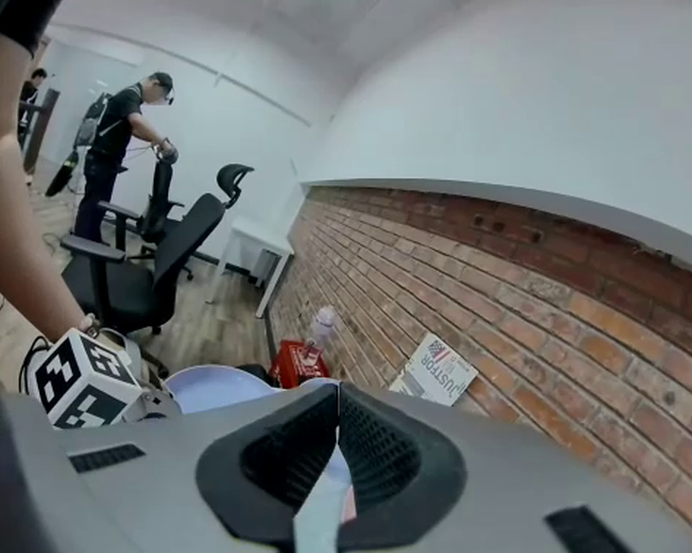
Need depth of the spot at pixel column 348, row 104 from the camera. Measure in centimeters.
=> Roughly 244.5 centimeters.
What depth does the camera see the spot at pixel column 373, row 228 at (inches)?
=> Roughly 51.4 inches.
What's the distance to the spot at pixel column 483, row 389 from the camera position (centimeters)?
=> Roughly 53.7 centimeters.
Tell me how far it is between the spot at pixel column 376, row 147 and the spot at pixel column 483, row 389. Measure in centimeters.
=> Roughly 140.7 centimeters.
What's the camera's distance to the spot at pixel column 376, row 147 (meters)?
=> Roughly 1.309 meters.
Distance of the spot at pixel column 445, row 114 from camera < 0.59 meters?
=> No.
